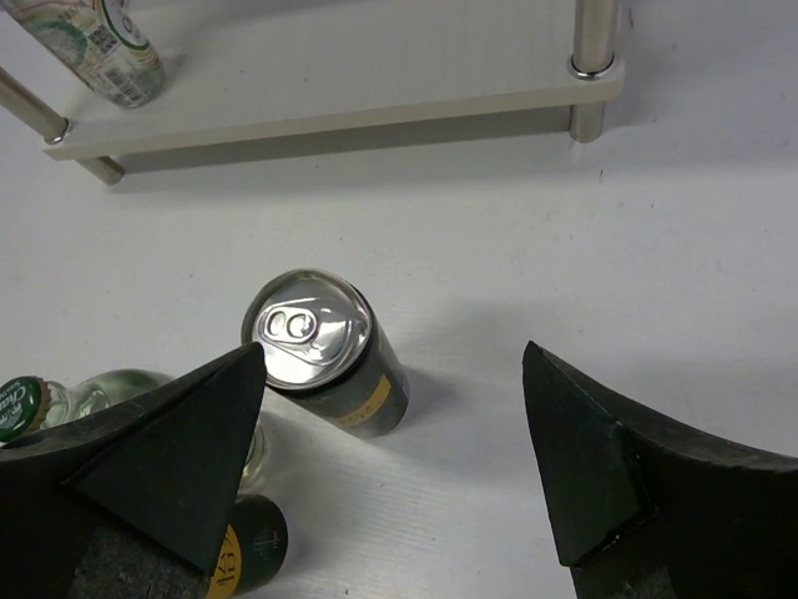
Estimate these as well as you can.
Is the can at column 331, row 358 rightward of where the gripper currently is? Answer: No.
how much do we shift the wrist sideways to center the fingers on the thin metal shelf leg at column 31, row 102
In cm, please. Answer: Left: 31.8 centimeters.
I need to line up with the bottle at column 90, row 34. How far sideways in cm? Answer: Left: 23.9 centimeters.
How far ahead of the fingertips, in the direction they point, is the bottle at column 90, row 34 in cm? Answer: 30.5 centimeters.
